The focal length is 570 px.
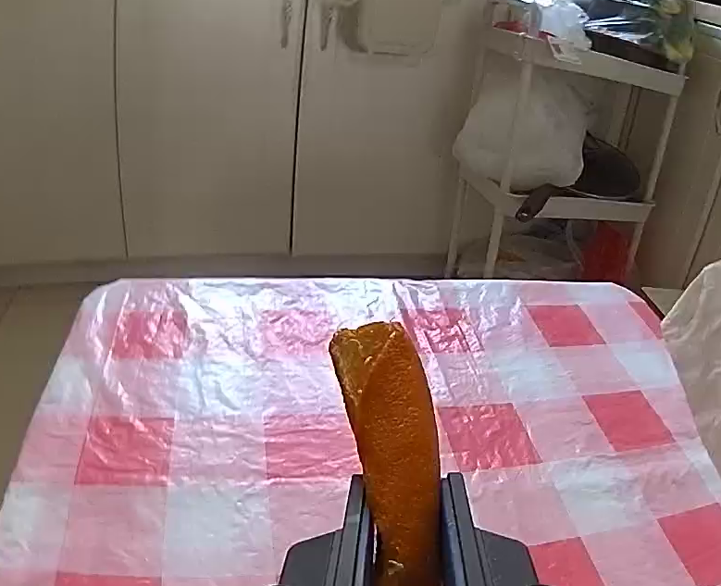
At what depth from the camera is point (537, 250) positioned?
1218 mm

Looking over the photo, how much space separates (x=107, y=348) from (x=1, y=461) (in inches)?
24.50

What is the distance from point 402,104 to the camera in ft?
3.644

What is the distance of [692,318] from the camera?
174 millimetres

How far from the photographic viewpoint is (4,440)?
0.824 metres

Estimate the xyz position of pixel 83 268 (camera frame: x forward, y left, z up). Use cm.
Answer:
(121.0, 63.9, 6.9)

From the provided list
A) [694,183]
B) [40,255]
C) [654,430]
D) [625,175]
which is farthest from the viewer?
[40,255]

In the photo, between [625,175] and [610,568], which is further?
[625,175]

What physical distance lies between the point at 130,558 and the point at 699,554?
0.312 metres

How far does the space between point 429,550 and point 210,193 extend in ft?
3.783

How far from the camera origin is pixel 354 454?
32.3 cm

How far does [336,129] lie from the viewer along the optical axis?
113.1cm

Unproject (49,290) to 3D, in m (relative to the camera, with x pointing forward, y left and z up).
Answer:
(1.214, 0.739, 0.022)

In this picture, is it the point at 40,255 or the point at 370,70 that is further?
the point at 40,255

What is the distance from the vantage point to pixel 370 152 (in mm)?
1161

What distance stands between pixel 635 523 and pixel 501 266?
930 mm

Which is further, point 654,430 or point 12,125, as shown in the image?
point 12,125

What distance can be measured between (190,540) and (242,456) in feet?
0.208

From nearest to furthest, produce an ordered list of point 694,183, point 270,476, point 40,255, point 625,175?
point 270,476, point 694,183, point 625,175, point 40,255

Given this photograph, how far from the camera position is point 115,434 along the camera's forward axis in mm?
313

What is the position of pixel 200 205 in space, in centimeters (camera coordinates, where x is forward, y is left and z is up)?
(118.2, 34.2, 19.1)

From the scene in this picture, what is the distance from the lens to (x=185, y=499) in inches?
11.03

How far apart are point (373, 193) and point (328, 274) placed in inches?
8.64
